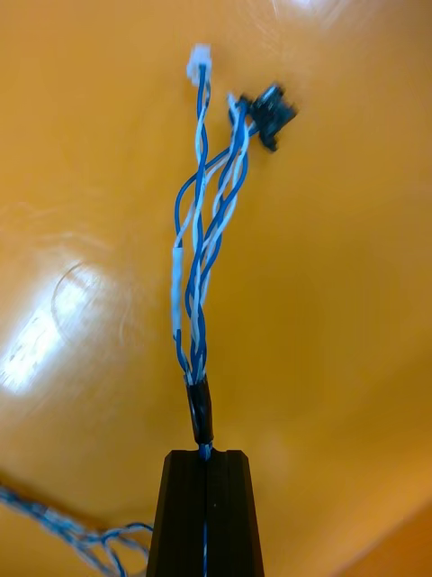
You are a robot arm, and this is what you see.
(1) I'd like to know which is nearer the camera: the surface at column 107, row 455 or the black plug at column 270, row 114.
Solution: Pretty sure it's the black plug at column 270, row 114.
